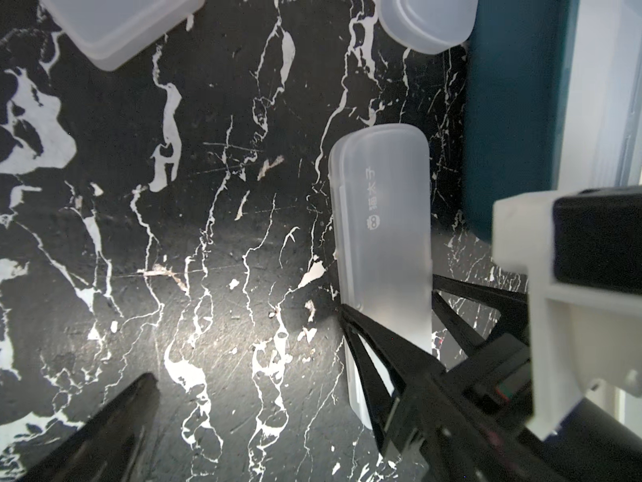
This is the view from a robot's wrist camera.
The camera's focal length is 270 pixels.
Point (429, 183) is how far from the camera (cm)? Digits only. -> 20.8
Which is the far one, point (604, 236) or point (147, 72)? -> point (147, 72)
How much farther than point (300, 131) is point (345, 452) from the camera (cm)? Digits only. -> 6.7
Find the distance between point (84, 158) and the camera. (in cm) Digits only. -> 11.5
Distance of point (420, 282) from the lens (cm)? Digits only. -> 22.1
